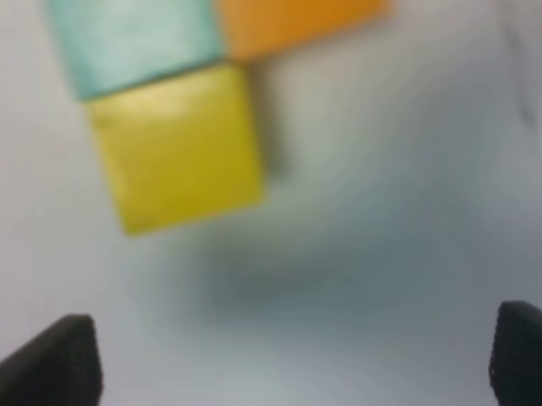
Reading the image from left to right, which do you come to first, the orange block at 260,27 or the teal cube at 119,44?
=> The teal cube.
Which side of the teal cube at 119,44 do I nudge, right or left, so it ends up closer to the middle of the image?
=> Left.
